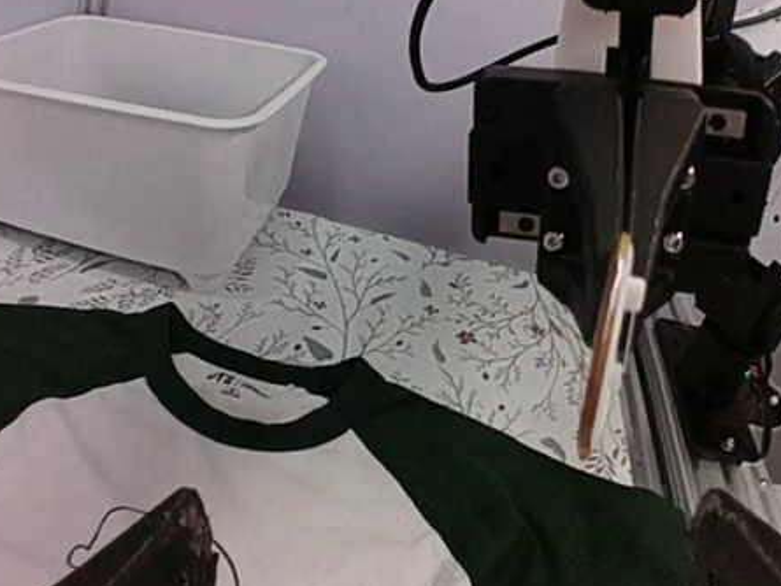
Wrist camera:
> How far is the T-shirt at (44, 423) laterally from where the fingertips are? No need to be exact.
Should be 27 centimetres left.
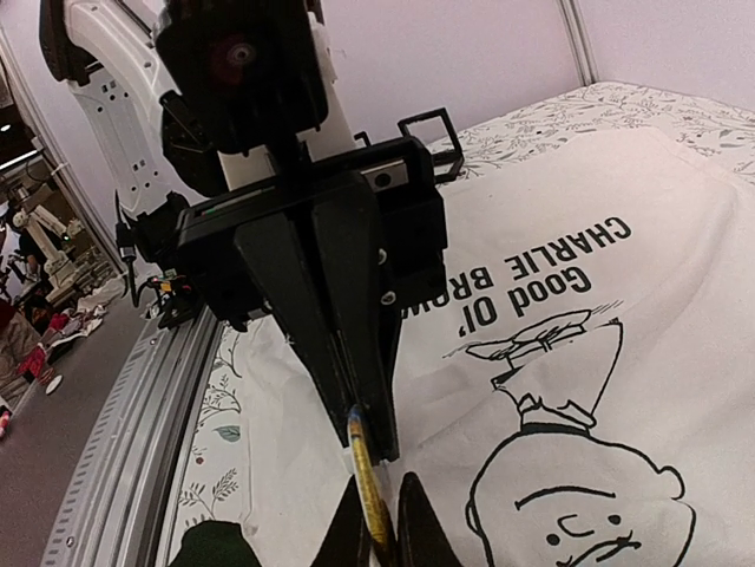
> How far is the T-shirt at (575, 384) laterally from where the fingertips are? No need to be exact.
Should be 10 centimetres right.
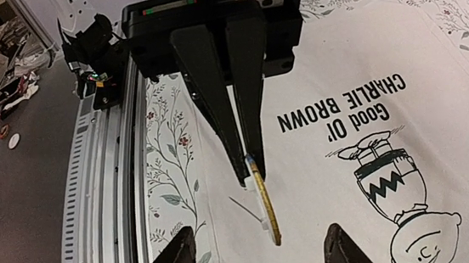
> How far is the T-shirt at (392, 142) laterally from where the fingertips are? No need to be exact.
Should be 18 centimetres right.
